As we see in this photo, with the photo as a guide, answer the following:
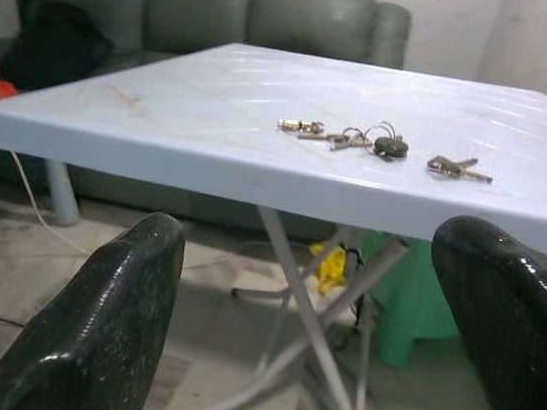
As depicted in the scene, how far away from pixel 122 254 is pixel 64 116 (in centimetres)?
39.6

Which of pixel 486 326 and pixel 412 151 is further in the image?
pixel 412 151

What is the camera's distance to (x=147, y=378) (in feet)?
0.257

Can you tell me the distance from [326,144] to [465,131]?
0.741 ft

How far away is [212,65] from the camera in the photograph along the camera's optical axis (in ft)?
2.518

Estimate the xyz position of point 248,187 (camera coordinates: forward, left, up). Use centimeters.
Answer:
(37.2, 2.2, 1.6)

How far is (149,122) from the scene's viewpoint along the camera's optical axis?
16.75 inches

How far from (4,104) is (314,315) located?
0.515 meters

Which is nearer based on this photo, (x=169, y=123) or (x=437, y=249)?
(x=437, y=249)

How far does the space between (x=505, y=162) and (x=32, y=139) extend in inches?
19.44

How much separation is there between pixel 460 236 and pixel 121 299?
0.071 m

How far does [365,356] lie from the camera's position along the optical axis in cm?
92.4

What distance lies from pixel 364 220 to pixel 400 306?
73.5 centimetres

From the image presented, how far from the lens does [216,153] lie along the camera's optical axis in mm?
372

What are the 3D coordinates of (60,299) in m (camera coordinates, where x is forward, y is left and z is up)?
(0.063, 0.033, -0.015)

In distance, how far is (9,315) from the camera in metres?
1.105

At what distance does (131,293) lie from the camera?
0.224ft

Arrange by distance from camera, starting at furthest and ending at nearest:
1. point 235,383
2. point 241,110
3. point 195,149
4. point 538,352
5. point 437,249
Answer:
point 235,383
point 241,110
point 195,149
point 437,249
point 538,352

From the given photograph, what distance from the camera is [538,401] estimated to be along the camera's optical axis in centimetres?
6.5

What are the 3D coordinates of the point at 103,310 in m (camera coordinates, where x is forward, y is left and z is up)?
(0.062, 0.026, -0.016)

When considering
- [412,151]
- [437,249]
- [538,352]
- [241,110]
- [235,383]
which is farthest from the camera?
[235,383]

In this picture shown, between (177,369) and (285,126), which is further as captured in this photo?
(177,369)

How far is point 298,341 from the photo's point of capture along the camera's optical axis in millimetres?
739
